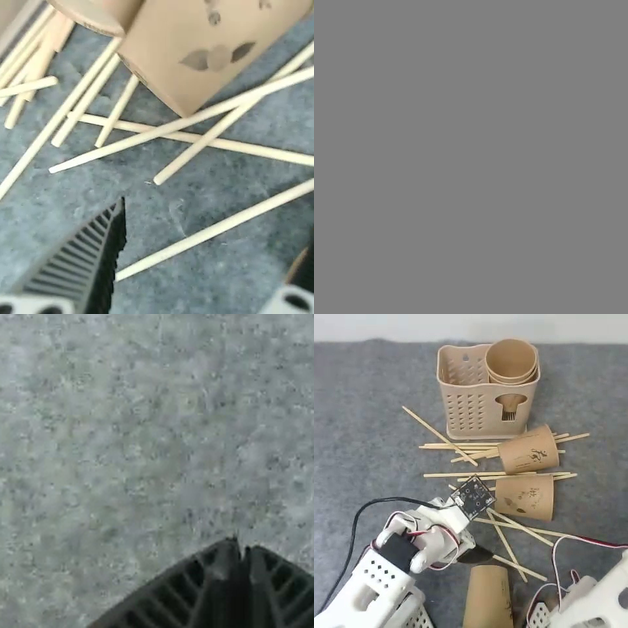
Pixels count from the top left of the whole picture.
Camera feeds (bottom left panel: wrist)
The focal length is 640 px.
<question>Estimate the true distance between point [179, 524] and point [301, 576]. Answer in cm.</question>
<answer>9.2</answer>
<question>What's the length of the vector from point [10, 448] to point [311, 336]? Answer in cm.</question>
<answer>10.7</answer>
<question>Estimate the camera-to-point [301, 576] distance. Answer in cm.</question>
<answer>11.8</answer>
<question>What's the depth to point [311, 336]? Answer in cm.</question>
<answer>22.0</answer>
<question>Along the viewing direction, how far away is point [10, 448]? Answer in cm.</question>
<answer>21.1</answer>
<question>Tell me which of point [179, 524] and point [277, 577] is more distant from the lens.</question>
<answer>point [179, 524]</answer>
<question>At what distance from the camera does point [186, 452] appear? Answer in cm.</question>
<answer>21.2</answer>
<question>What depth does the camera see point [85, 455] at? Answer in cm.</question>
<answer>21.1</answer>
